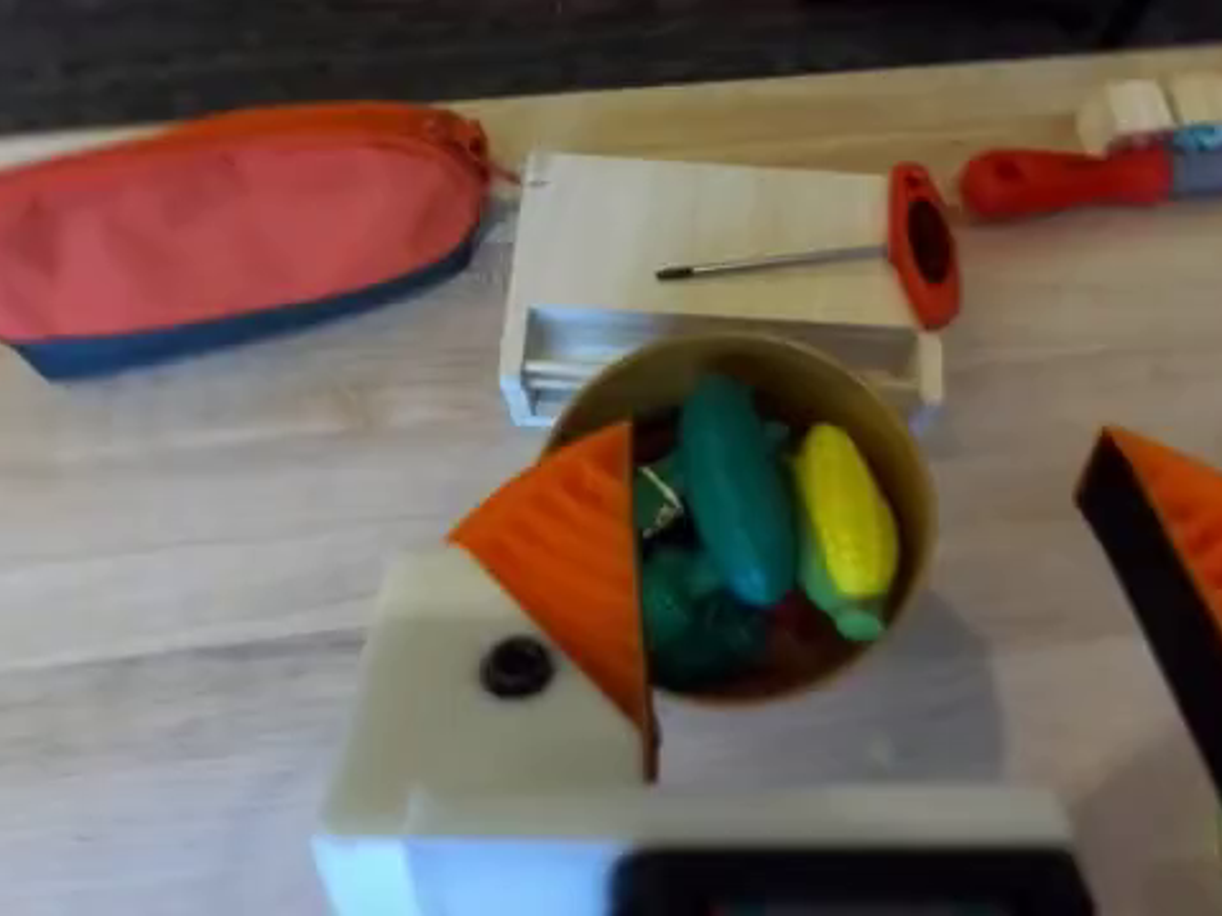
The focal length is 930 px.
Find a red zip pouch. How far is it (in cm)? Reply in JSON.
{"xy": [213, 230], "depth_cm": 43.0}
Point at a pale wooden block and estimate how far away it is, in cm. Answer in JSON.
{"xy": [631, 223], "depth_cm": 46.2}
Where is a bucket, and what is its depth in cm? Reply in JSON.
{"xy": [758, 544], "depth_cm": 34.1}
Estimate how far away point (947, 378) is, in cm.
47.3
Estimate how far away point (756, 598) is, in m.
0.338
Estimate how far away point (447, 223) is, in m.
0.467
